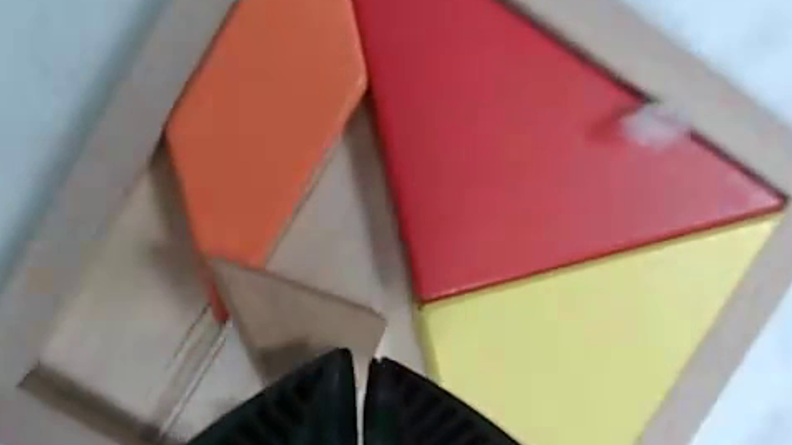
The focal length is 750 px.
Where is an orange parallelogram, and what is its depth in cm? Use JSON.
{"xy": [271, 83], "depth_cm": 12.0}
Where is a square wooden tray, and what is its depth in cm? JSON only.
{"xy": [92, 200], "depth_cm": 12.2}
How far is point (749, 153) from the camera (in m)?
0.131
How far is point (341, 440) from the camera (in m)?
0.119
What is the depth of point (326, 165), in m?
0.125
